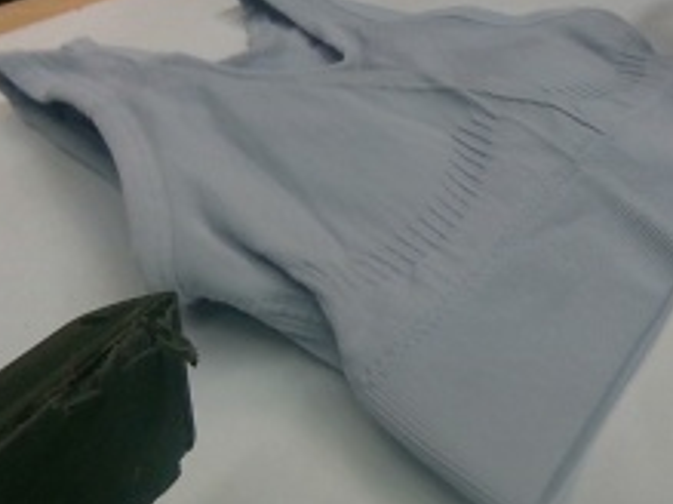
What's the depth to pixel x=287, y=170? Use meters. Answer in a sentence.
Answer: The range from the camera to pixel x=287, y=170 is 0.244m.
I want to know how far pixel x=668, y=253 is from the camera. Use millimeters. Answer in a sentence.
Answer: Along the camera's viewing axis, pixel x=668, y=253 is 234mm out.
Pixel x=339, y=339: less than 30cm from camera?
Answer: Yep
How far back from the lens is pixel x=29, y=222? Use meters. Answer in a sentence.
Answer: Looking through the camera, pixel x=29, y=222 is about 0.292m away.
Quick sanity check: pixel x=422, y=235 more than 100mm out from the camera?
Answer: Yep
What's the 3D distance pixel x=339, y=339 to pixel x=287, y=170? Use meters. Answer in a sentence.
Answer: The direct distance between pixel x=339, y=339 and pixel x=287, y=170 works out to 0.077m.
